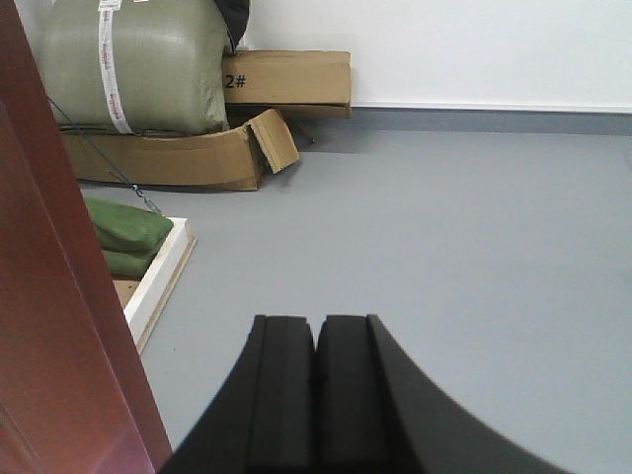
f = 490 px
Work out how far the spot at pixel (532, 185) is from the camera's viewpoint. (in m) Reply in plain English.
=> Maybe 1.86 m.
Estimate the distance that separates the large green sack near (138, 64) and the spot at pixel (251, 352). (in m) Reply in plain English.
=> About 1.70 m apart.
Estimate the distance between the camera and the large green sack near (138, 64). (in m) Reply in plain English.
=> The large green sack near (138, 64) sits about 1.62 m away.
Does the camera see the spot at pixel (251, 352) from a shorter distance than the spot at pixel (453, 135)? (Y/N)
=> Y
